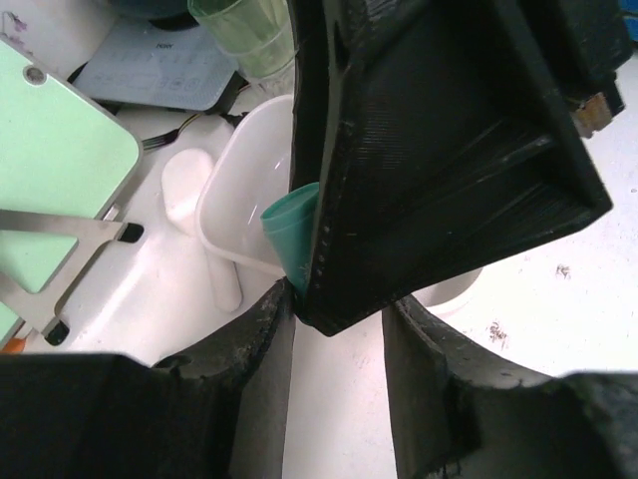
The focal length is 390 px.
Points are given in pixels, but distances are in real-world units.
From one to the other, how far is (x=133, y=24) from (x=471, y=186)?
0.62m

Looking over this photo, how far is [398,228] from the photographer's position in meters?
0.10

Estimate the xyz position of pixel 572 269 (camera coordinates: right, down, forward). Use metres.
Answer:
(0.179, 0.020, 0.274)

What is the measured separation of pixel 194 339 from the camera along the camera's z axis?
0.36m

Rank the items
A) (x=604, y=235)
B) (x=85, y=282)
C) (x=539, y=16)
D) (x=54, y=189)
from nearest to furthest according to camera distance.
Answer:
(x=539, y=16) < (x=604, y=235) < (x=54, y=189) < (x=85, y=282)

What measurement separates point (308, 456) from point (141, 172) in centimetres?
38.5

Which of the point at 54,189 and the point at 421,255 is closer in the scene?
the point at 421,255

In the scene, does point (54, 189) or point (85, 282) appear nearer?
point (54, 189)

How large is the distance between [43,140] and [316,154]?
357 millimetres

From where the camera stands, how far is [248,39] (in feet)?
1.17

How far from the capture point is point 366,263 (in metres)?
0.10

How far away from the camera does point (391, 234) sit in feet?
0.32

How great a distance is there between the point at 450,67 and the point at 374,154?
23 mm

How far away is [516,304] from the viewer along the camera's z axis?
27.8 cm

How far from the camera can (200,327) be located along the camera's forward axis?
0.36 meters

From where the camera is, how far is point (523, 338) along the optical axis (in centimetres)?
26.8

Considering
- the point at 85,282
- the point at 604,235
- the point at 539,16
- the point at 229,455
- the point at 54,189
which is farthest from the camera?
the point at 85,282

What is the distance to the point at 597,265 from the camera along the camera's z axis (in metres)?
0.27

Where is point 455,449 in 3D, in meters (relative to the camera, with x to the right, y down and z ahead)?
(0.022, 0.033, 0.062)

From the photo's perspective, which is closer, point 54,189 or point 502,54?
point 502,54

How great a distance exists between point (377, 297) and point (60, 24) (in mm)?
640

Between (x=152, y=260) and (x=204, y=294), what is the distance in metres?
0.09

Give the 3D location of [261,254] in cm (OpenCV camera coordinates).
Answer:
(-5.5, 1.3, 37.0)
